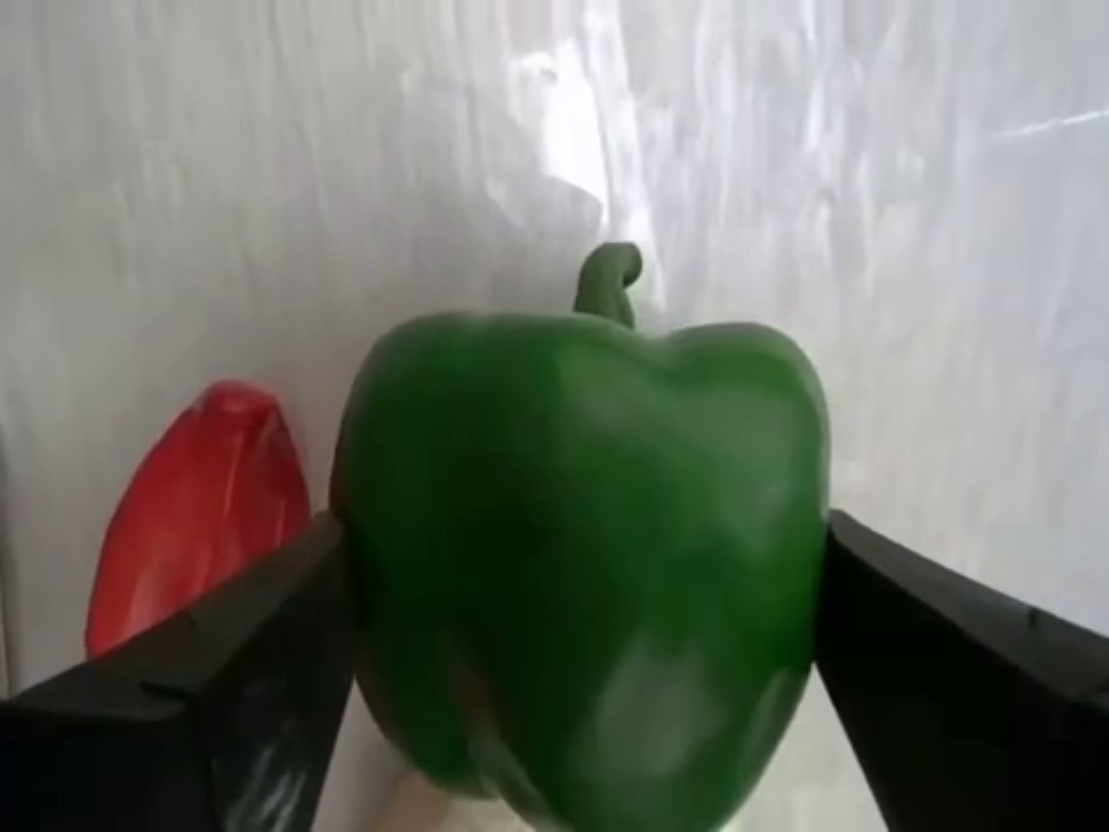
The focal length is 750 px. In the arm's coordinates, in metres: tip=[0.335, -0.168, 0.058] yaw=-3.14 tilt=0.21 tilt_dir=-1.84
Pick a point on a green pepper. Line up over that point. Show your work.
Green pepper: at (585, 576)
Spot straight below the gripper: (576, 546)
Gap right in the image ≈ -0.004 m
Gap up in the image ≈ 0.005 m (measured in the arm's xy plane; from this camera angle, the point appears below the landing spot)
Image right, in the arm's axes = (cos(yaw), sin(yaw)) = (cos(-3.14), sin(-3.14)) = (-1.000, -0.002)
Image up, in the arm's axes = (-sin(yaw), cos(yaw)) = (0.002, -1.000)
Move = gap right × image right + gap up × image up = -0.004 × (-1.000, -0.002) + 0.005 × (0.002, -1.000) = (0.004, -0.005) m
Target = tip + move = (0.335, -0.168) + (0.004, -0.005) = (0.339, -0.173) m
Length of the move = √(0.004² + (-0.005)²) = 0.006 m
Lined up before moving (within 0.02 m)? 0.006 < 0.02, so yes
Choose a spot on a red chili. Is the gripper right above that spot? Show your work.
Red chili: at (202, 544)
Spot straight below the gripper: (576, 546)
Gap right in the image ≈ -0.063 m
Gap up in the image ≈ -0.008 m
Image right, in the arm's axes = (cos(yaw), sin(yaw)) = (cos(-3.14), sin(-3.14)) = (-1.000, -0.002)
Image up, in the arm's axes = (-sin(yaw), cos(yaw)) = (0.002, -1.000)
Move = gap right × image right + gap up × image up = -0.063 × (-1.000, -0.002) + (-0.008) × (0.002, -1.000) = (0.063, 0.008) m
Target = tip + move = (0.335, -0.168) + (0.063, 0.008) = (0.398, -0.160) m
Length of the move = √(0.063² + 0.008²) = 0.064 m
Lined up (within 0.02 m)? 0.064 ≥ 0.02, so no
